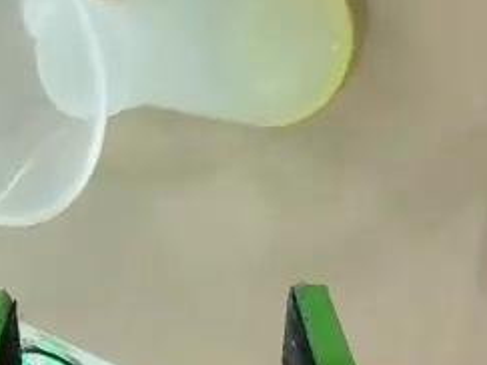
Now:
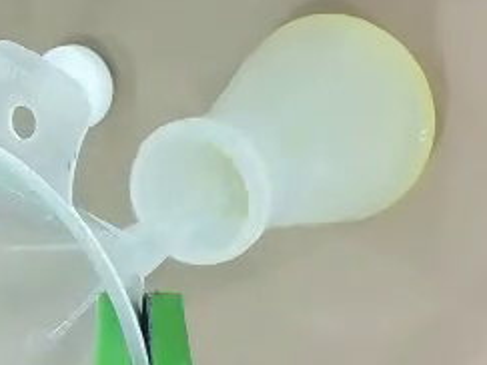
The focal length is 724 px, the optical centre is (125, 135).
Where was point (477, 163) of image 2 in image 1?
[394, 80]
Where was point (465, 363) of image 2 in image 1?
[385, 274]
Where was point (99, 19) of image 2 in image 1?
out of view
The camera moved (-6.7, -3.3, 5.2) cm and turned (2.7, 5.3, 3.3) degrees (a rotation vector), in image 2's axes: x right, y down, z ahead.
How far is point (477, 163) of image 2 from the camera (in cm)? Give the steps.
Match in image 1: (394, 80)
Lens distortion: too large to triangulate
Estimated depth: about 33.2 cm
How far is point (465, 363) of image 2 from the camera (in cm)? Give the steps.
Match in image 1: (385, 274)
Lens distortion: too large to triangulate
Estimated depth: about 35.0 cm
